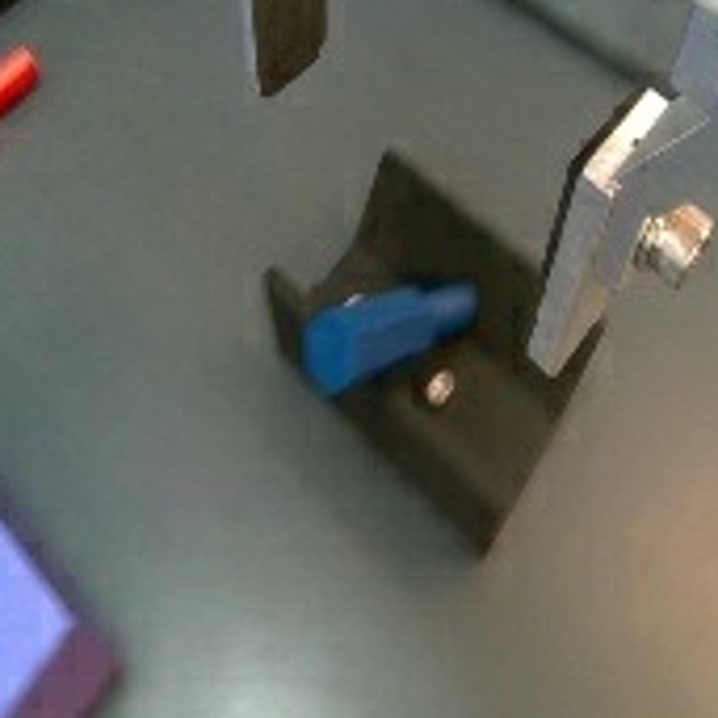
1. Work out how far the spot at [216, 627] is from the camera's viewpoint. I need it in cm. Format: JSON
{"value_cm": 27.2}
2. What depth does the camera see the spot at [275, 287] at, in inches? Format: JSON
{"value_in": 10.8}
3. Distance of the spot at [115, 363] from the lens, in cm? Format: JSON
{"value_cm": 31.9}
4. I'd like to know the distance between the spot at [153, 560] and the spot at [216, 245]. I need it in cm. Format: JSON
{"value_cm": 12.5}
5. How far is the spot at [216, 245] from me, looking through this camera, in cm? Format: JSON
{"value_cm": 34.3}
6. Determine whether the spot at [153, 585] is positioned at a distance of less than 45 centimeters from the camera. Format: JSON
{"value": true}
